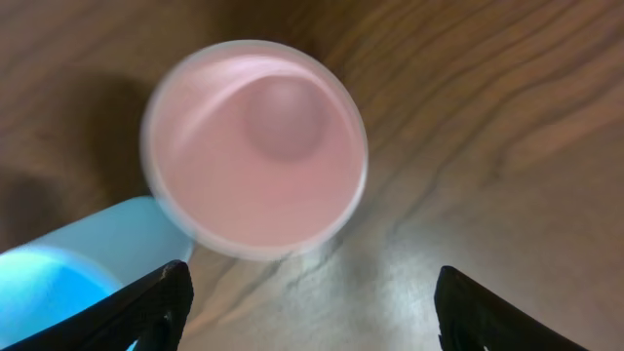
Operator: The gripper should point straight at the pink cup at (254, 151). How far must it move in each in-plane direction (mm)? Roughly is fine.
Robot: left by 32 mm; up by 7 mm
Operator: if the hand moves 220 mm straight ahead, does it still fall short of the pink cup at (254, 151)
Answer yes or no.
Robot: no
